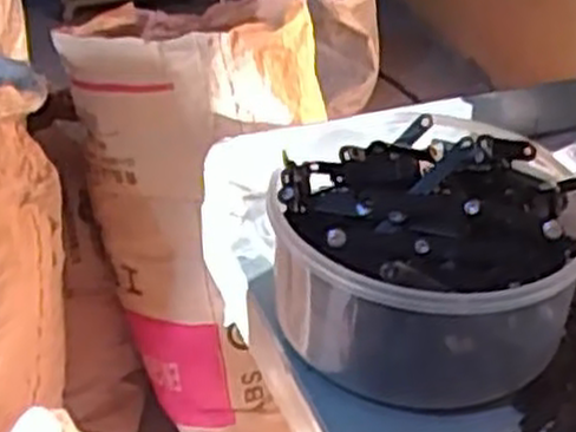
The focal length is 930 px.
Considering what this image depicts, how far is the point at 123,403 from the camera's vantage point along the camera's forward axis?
1568 millimetres

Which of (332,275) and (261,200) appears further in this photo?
(261,200)

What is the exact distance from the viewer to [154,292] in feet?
4.390

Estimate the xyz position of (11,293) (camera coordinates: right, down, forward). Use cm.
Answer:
(-31.7, 8.7, 112.8)

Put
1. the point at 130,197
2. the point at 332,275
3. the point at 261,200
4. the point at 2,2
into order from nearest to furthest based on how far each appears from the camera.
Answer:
the point at 332,275
the point at 261,200
the point at 130,197
the point at 2,2

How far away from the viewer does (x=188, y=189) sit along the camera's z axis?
1256 mm

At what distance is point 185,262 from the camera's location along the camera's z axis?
4.287ft

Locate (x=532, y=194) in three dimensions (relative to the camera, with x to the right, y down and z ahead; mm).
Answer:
(112, -10, 414)

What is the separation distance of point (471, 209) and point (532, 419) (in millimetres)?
96

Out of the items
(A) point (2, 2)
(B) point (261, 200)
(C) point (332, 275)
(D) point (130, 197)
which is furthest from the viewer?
(A) point (2, 2)

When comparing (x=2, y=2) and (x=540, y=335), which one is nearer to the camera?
(x=540, y=335)

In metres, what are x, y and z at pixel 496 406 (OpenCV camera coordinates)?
(0.092, 0.083, 0.406)

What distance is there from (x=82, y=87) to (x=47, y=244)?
0.235m

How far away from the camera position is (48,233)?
117.8 cm

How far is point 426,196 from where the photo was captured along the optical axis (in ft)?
1.329

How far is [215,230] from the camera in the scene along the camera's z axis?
0.539m

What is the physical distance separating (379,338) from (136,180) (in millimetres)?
931

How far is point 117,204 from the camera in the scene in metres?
1.328

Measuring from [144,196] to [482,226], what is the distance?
93.9cm

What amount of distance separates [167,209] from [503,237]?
0.936 meters

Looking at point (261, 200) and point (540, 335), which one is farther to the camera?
point (261, 200)

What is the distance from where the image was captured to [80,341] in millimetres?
1498

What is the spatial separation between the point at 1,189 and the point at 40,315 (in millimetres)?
192
